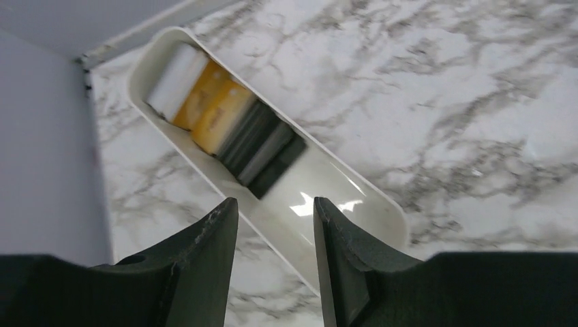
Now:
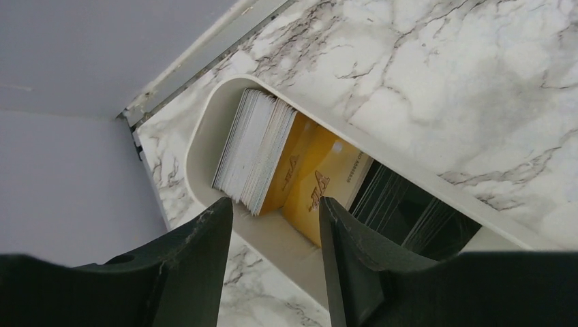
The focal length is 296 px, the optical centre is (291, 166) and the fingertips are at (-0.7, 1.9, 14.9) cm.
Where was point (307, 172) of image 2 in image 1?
[211, 106]
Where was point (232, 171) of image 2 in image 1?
[159, 92]
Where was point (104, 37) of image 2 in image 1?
out of view
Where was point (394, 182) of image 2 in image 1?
[261, 116]
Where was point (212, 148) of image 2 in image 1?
[149, 77]
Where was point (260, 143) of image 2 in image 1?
[182, 75]
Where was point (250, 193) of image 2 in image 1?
[169, 108]
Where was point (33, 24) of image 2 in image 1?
out of view
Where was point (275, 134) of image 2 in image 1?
[193, 71]
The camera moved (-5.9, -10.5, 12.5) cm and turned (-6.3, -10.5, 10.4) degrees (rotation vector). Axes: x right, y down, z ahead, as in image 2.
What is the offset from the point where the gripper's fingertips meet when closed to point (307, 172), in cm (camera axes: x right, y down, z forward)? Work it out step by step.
In image 1: (211, 106)
Lens distortion: small
Corrected for the turn = (211, 106) rotated by (6.3, 10.5, -10.4) degrees = (253, 85)
Parallax in y = 85 - 172 = -87 px
Pixels from centre = 85 - 166 = -81 px
Depth = (focal length * move down - pixels from centre * move ahead) / parallax = (296 * (-10.5) - (-81) * 12.5) / (-87) = (-3108 - (-1012.5)) / (-87) = -2095.5 / (-87) = 24.1 cm
Right of the camera = (x - centre x) * depth / focal length = (307 - 291) * 24.1 / 296 = 1.3 cm
Down from the camera = (y - centre y) * depth / focal length = (172 - 166) * 24.1 / 296 = 0.5 cm
From the fingertips = (right, down, depth) - fingertips = (1.3, 0.5, 24.1) - (-0.7, 1.9, 14.9) = (2.0, -1.4, 9.2) cm
If I closed now, would that point be between the fingertips? no
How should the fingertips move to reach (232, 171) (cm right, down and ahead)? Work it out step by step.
In image 1: (159, 92)
Lens distortion: small
Corrected for the turn = (159, 92) rotated by (6.3, 10.5, -10.4) degrees = (203, 82)
Parallax in y = 82 - 171 = -89 px
Pixels from centre = 82 - 166 = -84 px
Depth = (focal length * move down - pixels from centre * move ahead) / parallax = (296 * (-10.5) - (-84) * 12.5) / (-89) = (-3108 - (-1050)) / (-89) = -2058 / (-89) = 23.1 cm
Right of the camera = (x - centre x) * depth / focal length = (232 - 291) * 23.1 / 296 = -4.6 cm
Down from the camera = (y - centre y) * depth / focal length = (171 - 166) * 23.1 / 296 = 0.4 cm
From the fingertips = (right, down, depth) - fingertips = (-4.6, 0.4, 23.1) - (-0.7, 1.9, 14.9) = (-3.9, -1.5, 8.2) cm
If I closed now, would that point be between the fingertips? no
